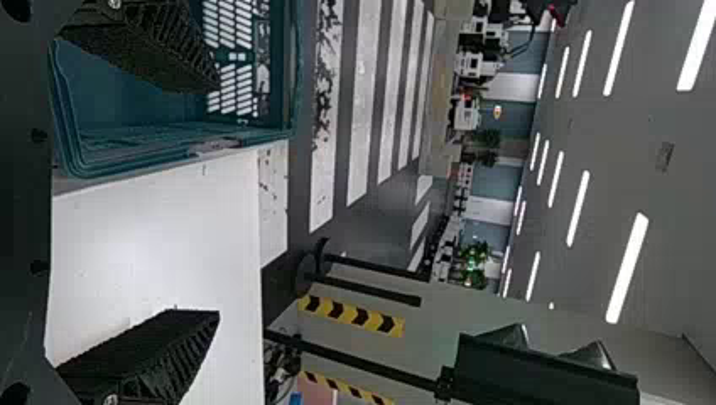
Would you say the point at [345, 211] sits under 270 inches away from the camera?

Yes

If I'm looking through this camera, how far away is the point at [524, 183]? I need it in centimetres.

It's 1281.0 centimetres away.

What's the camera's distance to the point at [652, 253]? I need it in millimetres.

Roughly 3239 millimetres.

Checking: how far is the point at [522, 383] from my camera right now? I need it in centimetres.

Somewhere near 157.3 centimetres.

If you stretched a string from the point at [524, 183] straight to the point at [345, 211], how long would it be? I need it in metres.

Roughly 11.141 metres.

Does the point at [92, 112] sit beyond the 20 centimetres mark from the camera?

Yes

